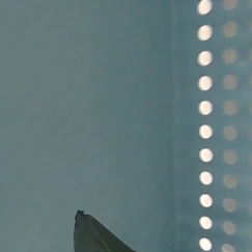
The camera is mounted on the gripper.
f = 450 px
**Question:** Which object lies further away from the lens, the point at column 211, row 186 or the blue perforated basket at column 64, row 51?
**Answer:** point at column 211, row 186

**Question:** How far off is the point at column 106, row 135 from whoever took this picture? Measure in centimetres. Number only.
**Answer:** 23.6

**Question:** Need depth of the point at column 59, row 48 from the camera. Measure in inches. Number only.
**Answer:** 8.3

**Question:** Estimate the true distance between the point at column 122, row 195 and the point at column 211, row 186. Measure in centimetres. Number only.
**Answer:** 5.2

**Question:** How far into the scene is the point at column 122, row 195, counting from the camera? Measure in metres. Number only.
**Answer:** 0.248

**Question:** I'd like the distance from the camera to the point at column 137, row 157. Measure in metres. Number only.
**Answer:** 0.255

